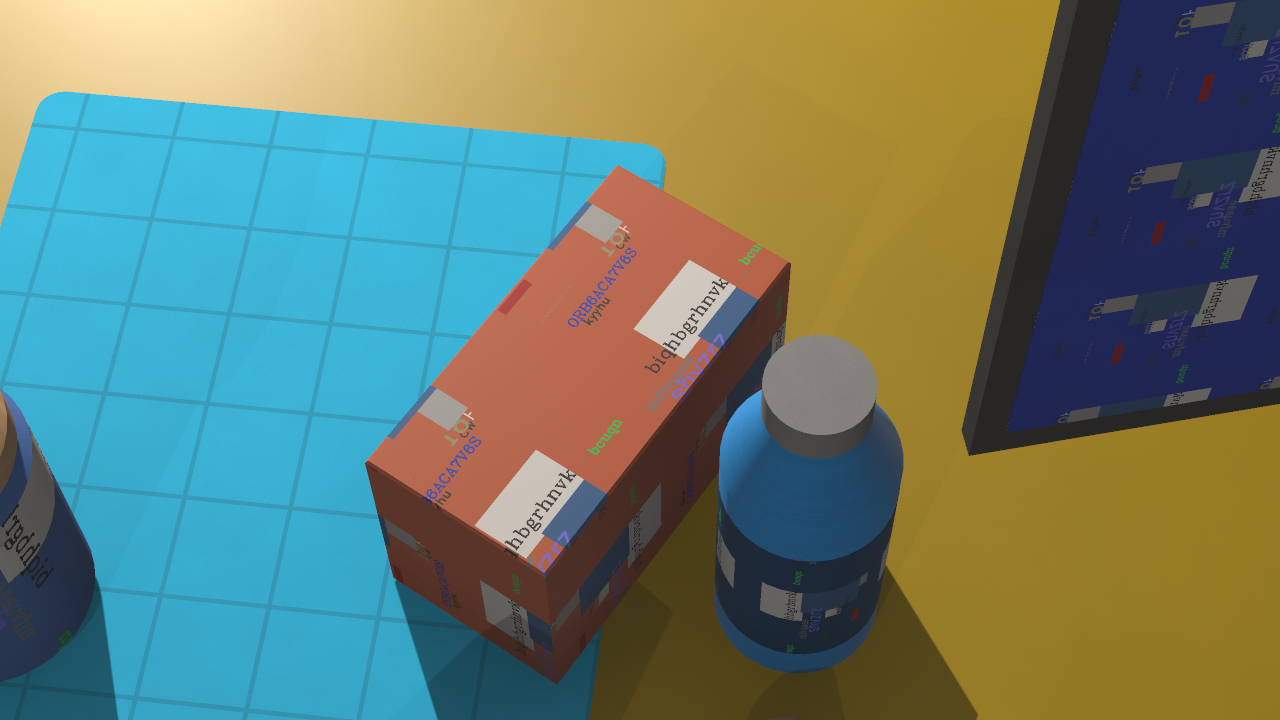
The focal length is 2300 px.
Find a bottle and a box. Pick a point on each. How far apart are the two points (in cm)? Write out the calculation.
Bottle: at (806, 508), depth: about 61.6 cm
Box: at (579, 421), depth: about 65.7 cm
Gap across the image: about 6.6 cm
Depth gap = 65.7 - 61.6 = 4.1 cm
Total distance = sqrt(gap across the image^2 + depth gap^2) = sqrt(6.6^2 + 4.1^2) = 7.8 cm
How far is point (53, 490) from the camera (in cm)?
66.7
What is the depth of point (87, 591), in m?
0.705
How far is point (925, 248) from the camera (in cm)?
77.9
